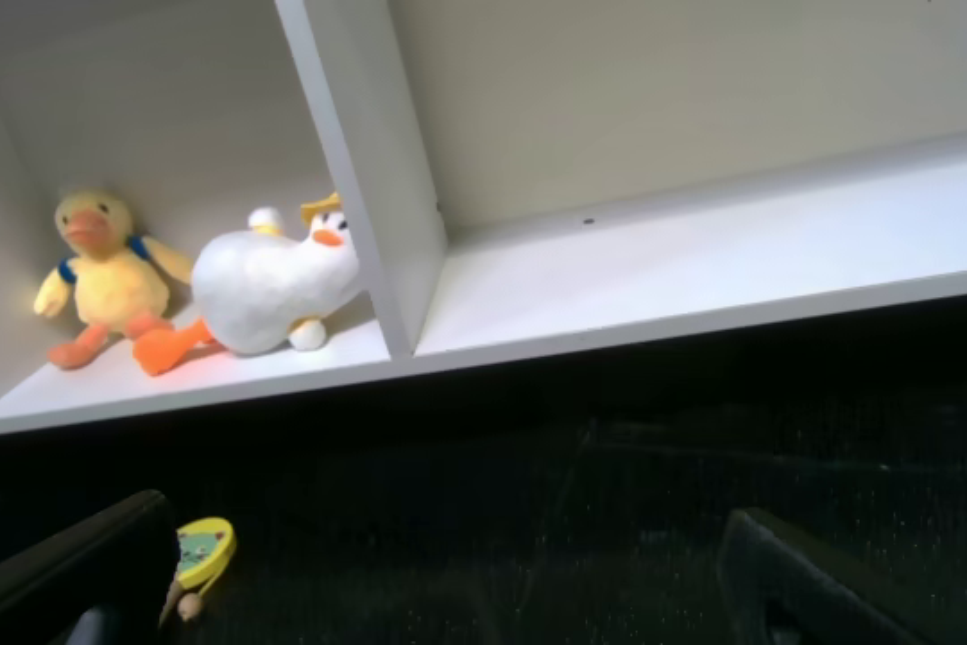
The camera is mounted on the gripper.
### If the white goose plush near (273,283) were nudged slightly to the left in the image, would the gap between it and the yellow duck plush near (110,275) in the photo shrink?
Yes

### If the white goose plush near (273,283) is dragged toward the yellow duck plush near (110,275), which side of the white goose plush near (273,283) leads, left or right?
Left

